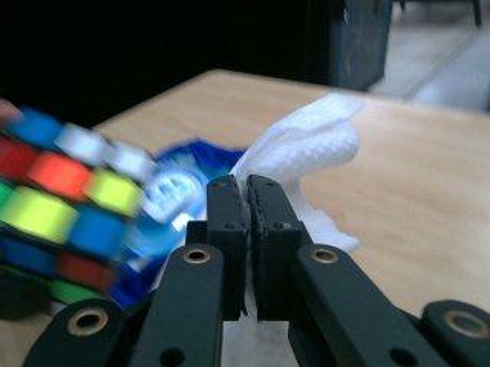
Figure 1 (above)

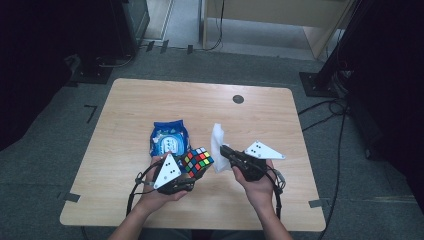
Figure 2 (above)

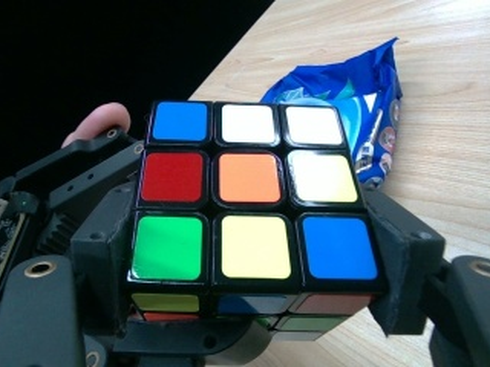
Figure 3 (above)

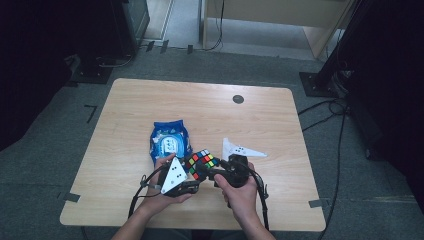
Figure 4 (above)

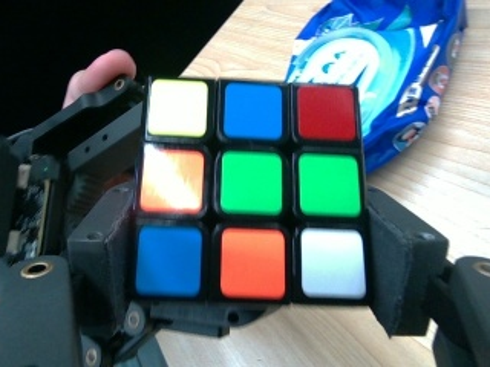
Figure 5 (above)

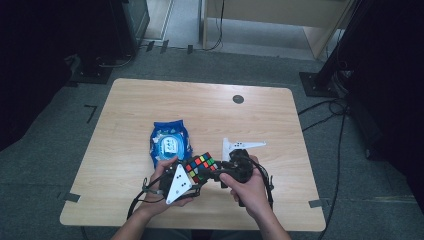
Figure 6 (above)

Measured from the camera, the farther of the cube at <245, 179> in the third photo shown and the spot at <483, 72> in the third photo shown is the spot at <483, 72> in the third photo shown.
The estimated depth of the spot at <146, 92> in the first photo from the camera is 121 cm.
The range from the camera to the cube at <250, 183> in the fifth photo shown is 8 cm.
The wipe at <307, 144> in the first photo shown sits 14 cm from the camera.
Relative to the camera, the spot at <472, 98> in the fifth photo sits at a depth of 23 cm.
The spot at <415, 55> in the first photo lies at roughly 237 cm from the camera.
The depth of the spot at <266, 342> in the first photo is 9 cm.
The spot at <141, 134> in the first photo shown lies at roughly 49 cm from the camera.
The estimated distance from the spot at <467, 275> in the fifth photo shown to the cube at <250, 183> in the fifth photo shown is 5 cm.
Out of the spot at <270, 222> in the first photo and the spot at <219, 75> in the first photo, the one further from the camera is the spot at <219, 75> in the first photo.
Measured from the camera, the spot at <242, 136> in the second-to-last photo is 9 cm away.
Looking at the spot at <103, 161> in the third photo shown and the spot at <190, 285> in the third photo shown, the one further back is the spot at <103, 161> in the third photo shown.
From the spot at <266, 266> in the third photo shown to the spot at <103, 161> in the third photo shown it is 9 cm.
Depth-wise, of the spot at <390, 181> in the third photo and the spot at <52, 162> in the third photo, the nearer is the spot at <52, 162> in the third photo.
